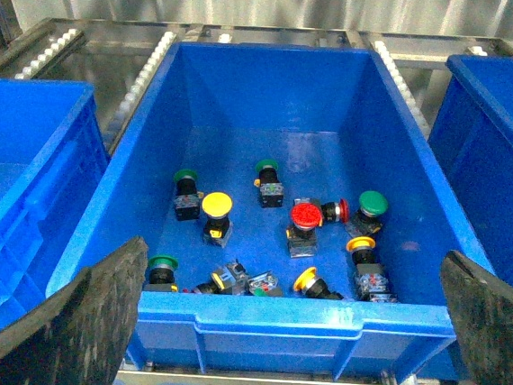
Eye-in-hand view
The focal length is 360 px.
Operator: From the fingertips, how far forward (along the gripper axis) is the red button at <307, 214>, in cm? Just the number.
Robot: 30.0
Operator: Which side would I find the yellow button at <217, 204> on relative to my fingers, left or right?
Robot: left
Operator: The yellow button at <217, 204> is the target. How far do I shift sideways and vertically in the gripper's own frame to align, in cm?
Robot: 6.0 left, then 20.2 down
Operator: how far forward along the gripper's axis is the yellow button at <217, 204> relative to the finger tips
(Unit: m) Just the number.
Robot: 0.313
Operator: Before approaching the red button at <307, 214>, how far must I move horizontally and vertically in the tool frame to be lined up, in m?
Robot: 0.057 right, then 0.209 down
